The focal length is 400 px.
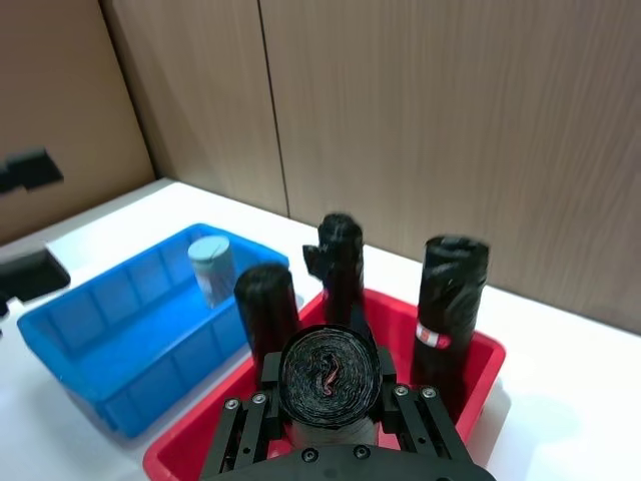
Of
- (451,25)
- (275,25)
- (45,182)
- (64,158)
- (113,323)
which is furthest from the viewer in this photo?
(64,158)

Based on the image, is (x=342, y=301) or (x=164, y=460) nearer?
(x=164, y=460)

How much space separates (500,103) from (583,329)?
261mm

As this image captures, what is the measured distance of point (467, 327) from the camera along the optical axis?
0.302 metres

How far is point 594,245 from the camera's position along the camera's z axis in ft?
1.315

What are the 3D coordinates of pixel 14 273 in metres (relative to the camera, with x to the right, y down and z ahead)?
(-0.111, 0.012, 0.143)

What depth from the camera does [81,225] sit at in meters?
0.725

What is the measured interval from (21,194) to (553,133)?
815mm

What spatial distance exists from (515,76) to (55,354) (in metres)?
0.504

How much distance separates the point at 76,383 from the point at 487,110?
1.516ft

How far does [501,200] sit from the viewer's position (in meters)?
0.440

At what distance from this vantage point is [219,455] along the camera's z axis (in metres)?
0.121

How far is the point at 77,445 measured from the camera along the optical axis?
358mm

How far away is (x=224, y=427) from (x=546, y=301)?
0.448m

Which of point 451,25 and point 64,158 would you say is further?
point 64,158

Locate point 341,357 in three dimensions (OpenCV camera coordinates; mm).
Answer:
(8, 42, 144)

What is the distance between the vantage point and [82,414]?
1.261ft

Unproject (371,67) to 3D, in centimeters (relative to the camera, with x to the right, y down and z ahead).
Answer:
(6.1, -20.3, 46.0)

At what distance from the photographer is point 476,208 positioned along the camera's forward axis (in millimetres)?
463

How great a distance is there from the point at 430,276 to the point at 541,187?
20.8cm

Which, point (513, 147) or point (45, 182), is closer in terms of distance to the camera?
point (45, 182)

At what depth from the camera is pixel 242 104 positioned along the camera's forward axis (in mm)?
621

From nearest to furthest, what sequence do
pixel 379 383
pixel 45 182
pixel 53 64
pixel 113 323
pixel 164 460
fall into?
pixel 379 383 < pixel 45 182 < pixel 164 460 < pixel 113 323 < pixel 53 64
